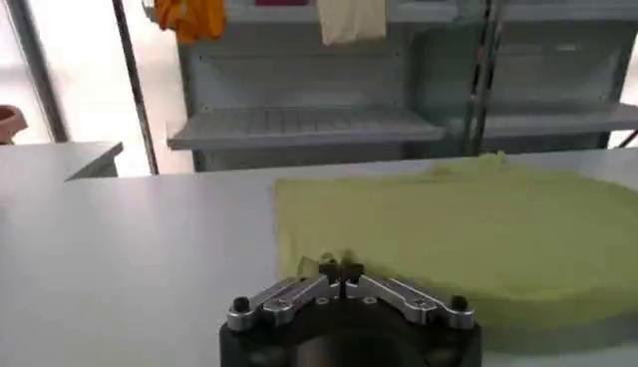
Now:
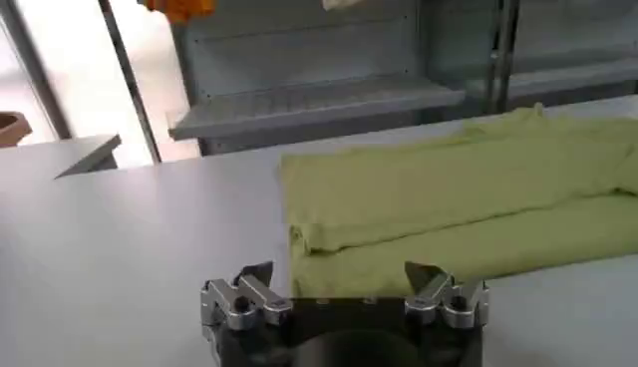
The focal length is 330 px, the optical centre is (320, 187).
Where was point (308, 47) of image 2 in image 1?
[305, 73]
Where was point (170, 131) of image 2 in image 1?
[169, 140]
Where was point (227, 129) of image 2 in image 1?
[223, 144]
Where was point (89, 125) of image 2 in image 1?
[87, 127]
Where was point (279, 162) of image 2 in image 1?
[273, 184]
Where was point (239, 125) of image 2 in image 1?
[235, 141]
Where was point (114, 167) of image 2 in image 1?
[115, 173]
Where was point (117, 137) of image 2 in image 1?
[120, 144]
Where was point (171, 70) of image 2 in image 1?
[173, 81]
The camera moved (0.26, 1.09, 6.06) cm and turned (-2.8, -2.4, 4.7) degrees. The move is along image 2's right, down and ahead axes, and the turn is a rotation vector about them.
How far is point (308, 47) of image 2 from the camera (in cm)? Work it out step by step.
Same point in image 1: (305, 73)
Lens distortion: small
Corrected for the turn = (305, 73) rotated by (2.8, 2.4, -4.7) degrees = (309, 56)
Disparity in y = 56 - 47 = 9 px, too small to triangulate
Depth ≈ 125.2 cm
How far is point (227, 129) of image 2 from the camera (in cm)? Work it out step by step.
Same point in image 1: (223, 144)
Lens distortion: small
Corrected for the turn = (223, 144) rotated by (2.8, 2.4, -4.7) degrees = (233, 136)
Disparity in y = 136 - 129 = 7 px, too small to triangulate
Depth ≈ 97.8 cm
